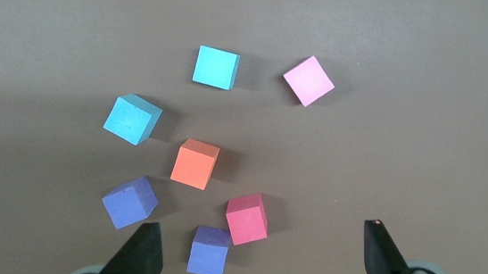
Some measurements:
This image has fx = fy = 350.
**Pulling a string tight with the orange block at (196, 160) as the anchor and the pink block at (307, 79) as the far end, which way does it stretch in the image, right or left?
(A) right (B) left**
A

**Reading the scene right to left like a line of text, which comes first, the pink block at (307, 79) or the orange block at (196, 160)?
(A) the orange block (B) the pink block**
B

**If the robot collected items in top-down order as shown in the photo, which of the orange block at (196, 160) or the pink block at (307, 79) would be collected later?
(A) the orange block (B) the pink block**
A

